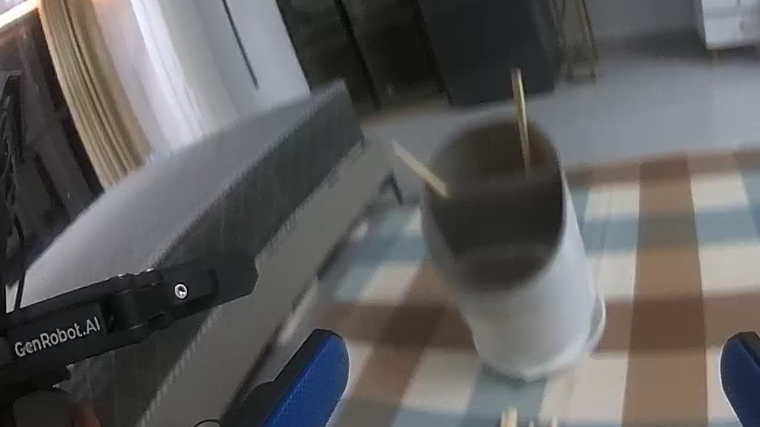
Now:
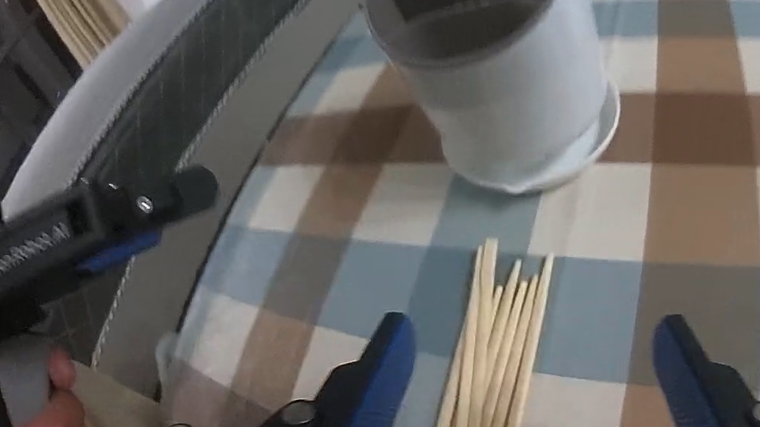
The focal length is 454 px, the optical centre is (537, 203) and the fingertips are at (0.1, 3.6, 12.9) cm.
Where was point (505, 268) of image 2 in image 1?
out of view
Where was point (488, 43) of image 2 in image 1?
[513, 279]
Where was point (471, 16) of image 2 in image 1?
[500, 258]
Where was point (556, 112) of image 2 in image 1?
[559, 323]
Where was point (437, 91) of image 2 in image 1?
[478, 311]
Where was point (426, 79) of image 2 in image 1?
[467, 298]
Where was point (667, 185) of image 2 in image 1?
[640, 368]
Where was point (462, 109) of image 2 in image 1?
[493, 322]
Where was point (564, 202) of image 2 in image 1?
[565, 385]
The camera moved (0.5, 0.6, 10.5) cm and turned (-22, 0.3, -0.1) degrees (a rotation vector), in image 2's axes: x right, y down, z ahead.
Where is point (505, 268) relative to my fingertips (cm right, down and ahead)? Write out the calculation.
In image 1: out of view, so can't triangulate
Estimated depth ~ 24.3 cm
Right of the camera = (x - centre x) * depth / focal length = (505 - 537) * 24.3 / 454 = -1.7 cm
Down from the camera = (y - centre y) * depth / focal length = (268 - 203) * 24.3 / 454 = 3.5 cm
From the fingertips = (right, down, depth) - fingertips = (-1.7, 3.5, 24.3) - (0.1, 3.6, 12.9) = (-1.8, -0.1, 11.4) cm
Between the fingers? no
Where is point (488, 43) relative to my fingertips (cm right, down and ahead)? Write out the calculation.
In image 1: (513, 279)
Lens distortion: too large to triangulate
Estimated depth ~ 19.7 cm
Right of the camera ~ -2.2 cm
Down from the camera ~ -7.3 cm
From the fingertips = (right, down, depth) - fingertips = (-2.2, -7.3, 19.7) - (0.1, 3.6, 12.9) = (-2.3, -10.9, 6.8) cm
Between the fingers? no
